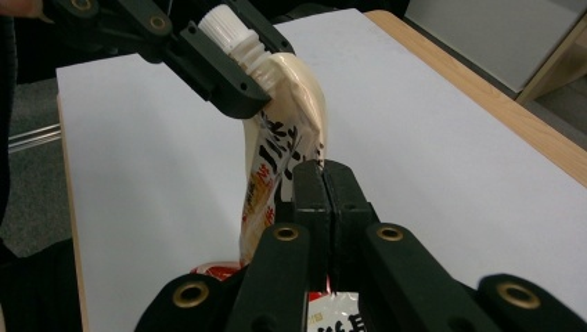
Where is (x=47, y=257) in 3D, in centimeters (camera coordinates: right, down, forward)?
(-33.2, 12.6, 40.5)

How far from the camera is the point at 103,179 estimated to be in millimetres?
314

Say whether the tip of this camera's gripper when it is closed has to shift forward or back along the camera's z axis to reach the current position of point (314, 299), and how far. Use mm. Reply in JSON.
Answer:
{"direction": "forward", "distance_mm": 123}

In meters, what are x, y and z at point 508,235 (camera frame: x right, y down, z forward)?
(0.212, 0.069, 0.293)

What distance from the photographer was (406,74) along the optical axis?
44.8 cm

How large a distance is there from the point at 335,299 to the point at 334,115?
22.8 cm

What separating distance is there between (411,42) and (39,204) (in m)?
1.213

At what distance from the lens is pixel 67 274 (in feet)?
1.245

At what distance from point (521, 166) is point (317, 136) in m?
0.356

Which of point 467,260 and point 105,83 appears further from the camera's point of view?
point 105,83

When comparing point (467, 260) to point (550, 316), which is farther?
point (467, 260)

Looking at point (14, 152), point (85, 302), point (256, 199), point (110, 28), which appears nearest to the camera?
point (110, 28)

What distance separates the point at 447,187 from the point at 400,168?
5.3 cm

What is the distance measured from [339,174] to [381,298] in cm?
4.2

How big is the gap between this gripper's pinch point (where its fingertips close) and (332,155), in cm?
23.8

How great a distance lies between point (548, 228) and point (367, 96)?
0.250 metres

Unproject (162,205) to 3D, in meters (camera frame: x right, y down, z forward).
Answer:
(-0.129, 0.040, 0.298)

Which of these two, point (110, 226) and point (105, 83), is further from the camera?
point (105, 83)

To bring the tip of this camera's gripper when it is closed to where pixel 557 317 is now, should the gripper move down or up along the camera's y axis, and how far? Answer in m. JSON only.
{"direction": "down", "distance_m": 0.018}

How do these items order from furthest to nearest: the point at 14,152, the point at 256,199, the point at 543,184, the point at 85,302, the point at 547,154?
the point at 14,152
the point at 547,154
the point at 543,184
the point at 85,302
the point at 256,199

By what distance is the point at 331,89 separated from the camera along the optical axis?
1.375 feet

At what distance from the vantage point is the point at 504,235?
0.961 ft

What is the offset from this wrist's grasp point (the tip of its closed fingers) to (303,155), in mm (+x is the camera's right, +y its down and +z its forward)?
(-5, -10, 1)

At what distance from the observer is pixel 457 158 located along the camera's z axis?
1.152ft

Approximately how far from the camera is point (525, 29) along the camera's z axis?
1173mm

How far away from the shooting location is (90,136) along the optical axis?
1.144 feet

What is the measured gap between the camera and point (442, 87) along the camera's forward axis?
0.431 meters
